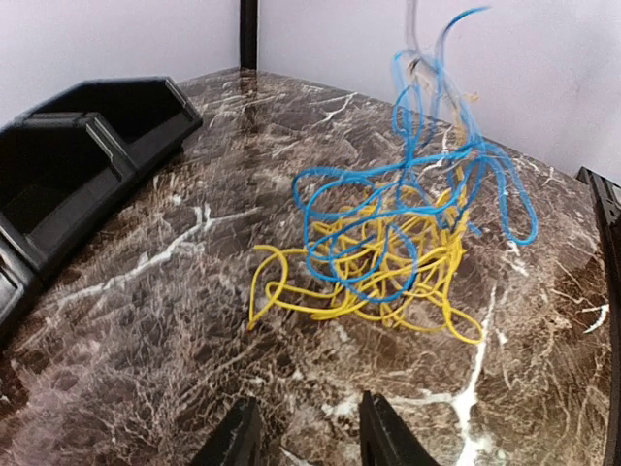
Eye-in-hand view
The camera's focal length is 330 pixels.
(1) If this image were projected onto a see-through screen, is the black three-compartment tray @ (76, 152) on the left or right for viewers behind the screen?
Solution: Right.
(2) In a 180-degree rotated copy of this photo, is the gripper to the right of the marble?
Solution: No.
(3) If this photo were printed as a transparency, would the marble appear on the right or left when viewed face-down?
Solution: Right.
